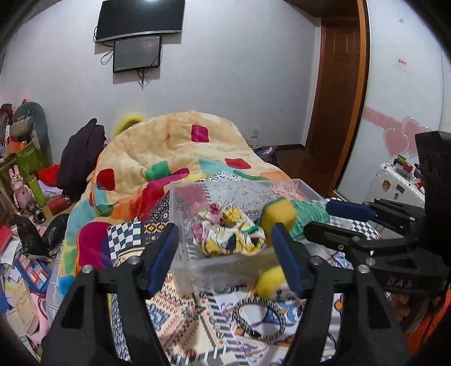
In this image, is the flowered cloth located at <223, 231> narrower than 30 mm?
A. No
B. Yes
A.

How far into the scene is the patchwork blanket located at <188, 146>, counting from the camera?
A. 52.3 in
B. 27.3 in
B.

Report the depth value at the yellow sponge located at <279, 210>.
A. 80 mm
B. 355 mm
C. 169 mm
C.

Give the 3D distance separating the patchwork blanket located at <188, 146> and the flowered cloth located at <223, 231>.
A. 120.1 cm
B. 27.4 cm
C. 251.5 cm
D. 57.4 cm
D.

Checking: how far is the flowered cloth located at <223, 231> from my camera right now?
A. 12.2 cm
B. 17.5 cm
B.

